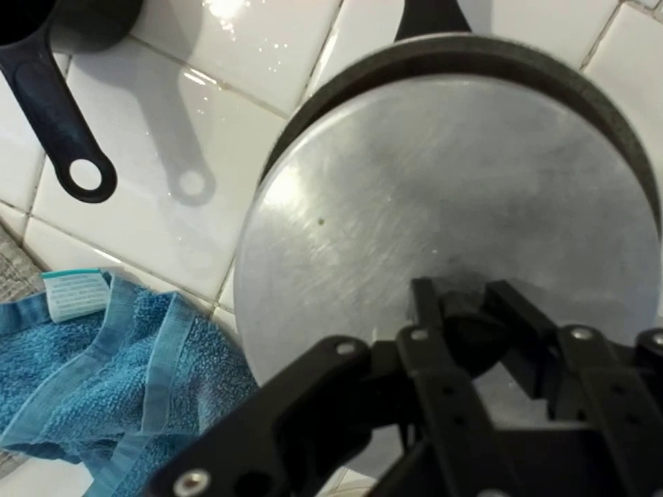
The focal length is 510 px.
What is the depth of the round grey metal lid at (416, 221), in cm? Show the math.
Real size ≈ 13.0 cm
Opposite edges: (240, 241), (644, 196)
Size in pixels = √((644 - 240)² + (241 - 196)²) = 406 px
Distance from the camera = focal length × real size / size in pixels = 510 × 13.0 / 406 = 16.3 cm
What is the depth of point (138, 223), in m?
0.272
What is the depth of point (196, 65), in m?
0.244
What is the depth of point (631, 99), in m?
0.230
